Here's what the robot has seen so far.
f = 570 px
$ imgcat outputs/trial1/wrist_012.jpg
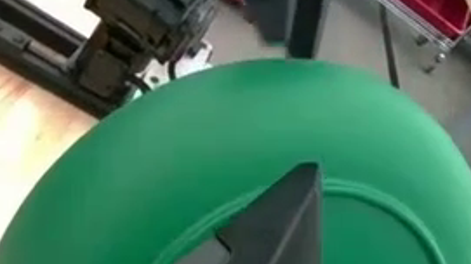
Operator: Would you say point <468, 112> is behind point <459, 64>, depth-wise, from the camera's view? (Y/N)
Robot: N
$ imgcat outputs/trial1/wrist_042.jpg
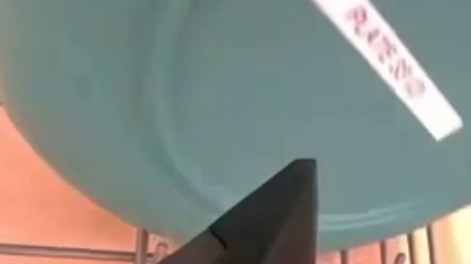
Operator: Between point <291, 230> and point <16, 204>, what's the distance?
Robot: roughly 0.22 meters
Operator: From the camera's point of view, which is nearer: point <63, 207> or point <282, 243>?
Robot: point <282, 243>
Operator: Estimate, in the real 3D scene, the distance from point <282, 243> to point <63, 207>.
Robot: roughly 0.22 meters
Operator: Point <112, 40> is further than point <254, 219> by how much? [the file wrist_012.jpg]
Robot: roughly 0.43 meters
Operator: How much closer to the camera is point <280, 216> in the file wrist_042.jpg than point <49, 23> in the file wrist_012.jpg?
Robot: 0.48 meters
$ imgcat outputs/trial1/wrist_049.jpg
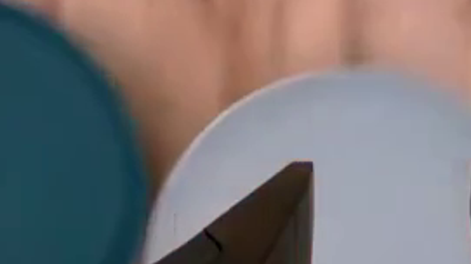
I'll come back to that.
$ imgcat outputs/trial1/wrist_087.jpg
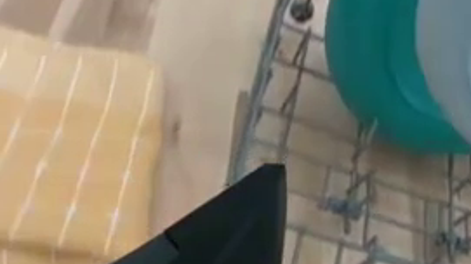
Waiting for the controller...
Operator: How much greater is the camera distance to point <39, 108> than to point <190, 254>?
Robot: roughly 0.42 meters
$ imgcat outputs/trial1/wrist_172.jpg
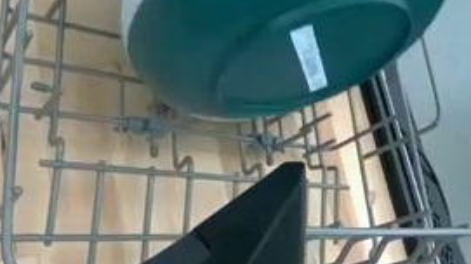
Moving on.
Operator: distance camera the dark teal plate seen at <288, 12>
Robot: roughly 0.27 meters
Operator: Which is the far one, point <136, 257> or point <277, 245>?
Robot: point <136, 257>
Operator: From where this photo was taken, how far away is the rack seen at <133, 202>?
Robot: roughly 0.44 meters
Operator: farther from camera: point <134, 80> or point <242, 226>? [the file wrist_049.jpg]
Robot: point <134, 80>
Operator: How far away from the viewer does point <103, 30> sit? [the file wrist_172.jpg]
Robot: roughly 0.47 meters
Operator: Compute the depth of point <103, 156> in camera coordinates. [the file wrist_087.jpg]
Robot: roughly 0.47 meters
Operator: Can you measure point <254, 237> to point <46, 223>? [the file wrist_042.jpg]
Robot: roughly 0.21 meters
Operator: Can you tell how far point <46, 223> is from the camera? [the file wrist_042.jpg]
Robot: roughly 0.27 meters
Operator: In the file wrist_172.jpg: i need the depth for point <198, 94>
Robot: roughly 0.32 meters
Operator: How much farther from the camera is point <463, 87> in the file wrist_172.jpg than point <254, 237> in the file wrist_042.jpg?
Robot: 1.95 meters
